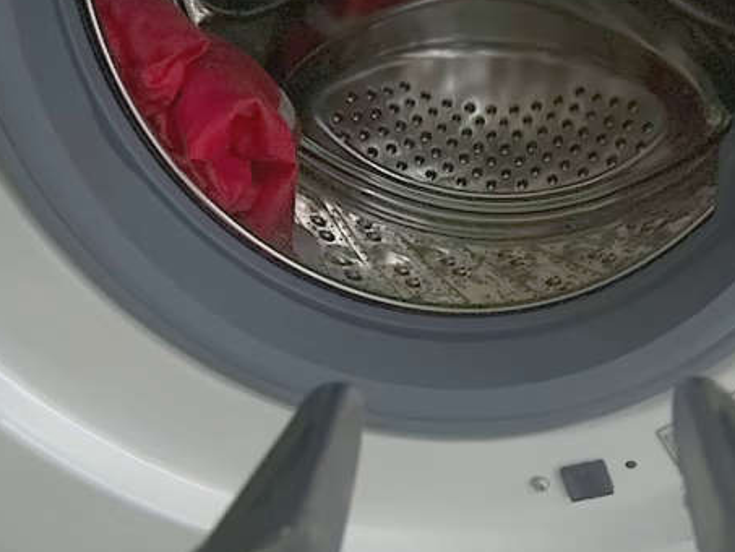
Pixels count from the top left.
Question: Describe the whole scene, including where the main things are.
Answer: The view looks into the open front of a washing machine, with a grey rubber seal around a shiny metal drum. A bunched-up red cloth sits at the left side of the opening. Two dark grey gripper fingers reach in from the bottom of the picture, in front of the machine's white body.

Question: Distance of the point at column 49, row 544 from the lens? Reply in plain English.
Answer: The range from the camera to the point at column 49, row 544 is 0.417 m.

Question: farther from camera: the point at column 615, row 471 or the clothes at column 197, row 96? Reply in plain English.
Answer: Between the point at column 615, row 471 and the clothes at column 197, row 96, the one lying at greater depth is the clothes at column 197, row 96.

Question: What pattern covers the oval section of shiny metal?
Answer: Rows of small dark round dots

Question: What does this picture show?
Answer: It shows a gripper in front of an open washing machine with a red cloth at the left of its metal drum.

